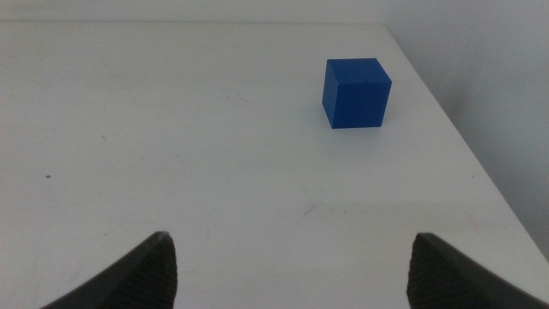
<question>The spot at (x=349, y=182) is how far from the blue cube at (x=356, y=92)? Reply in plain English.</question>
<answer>The distance of the blue cube at (x=356, y=92) from the spot at (x=349, y=182) is about 0.087 m.</answer>
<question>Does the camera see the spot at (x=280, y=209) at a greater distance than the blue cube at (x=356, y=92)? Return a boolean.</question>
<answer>False</answer>
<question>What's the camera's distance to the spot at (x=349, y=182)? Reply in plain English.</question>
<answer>Looking through the camera, the spot at (x=349, y=182) is about 0.326 m away.</answer>
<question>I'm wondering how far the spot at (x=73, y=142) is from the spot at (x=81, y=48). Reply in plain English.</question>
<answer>The distance from the spot at (x=81, y=48) to the spot at (x=73, y=142) is 0.216 m.</answer>
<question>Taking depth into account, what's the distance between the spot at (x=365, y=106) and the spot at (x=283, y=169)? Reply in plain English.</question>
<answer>Straight-line distance, the spot at (x=365, y=106) to the spot at (x=283, y=169): 0.104 m.</answer>
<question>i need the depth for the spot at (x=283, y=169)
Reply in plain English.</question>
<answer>The camera is separated from the spot at (x=283, y=169) by 0.337 m.</answer>
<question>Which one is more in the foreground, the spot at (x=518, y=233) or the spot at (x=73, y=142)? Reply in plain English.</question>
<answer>In this photo, of the spot at (x=518, y=233) and the spot at (x=73, y=142), the one closer to the camera is the spot at (x=518, y=233).</answer>
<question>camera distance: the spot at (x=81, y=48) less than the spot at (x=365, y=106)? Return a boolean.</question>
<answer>False</answer>
